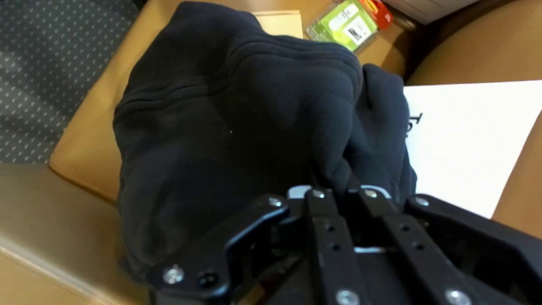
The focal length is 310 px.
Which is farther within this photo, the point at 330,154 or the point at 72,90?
the point at 72,90

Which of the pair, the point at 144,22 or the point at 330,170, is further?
the point at 144,22

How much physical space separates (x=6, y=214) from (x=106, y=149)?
213mm

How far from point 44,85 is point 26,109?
90 mm

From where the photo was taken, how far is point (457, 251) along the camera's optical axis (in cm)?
11.2

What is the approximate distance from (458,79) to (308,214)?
0.438 meters

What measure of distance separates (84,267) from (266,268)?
0.287 m

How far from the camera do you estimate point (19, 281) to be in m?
0.293

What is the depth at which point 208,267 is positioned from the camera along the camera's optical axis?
88 millimetres

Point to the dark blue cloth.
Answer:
(237, 118)

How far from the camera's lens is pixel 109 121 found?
0.535 metres

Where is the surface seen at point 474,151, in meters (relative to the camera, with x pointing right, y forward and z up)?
(0.210, 0.323, 0.002)

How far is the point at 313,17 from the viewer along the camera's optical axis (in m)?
0.570

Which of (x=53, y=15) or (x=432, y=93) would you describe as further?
(x=53, y=15)

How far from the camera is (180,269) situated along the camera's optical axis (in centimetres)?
8.7

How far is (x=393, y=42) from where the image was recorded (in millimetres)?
611

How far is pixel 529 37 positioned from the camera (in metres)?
0.375

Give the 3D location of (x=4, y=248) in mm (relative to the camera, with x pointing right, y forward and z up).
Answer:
(-254, 295, -90)
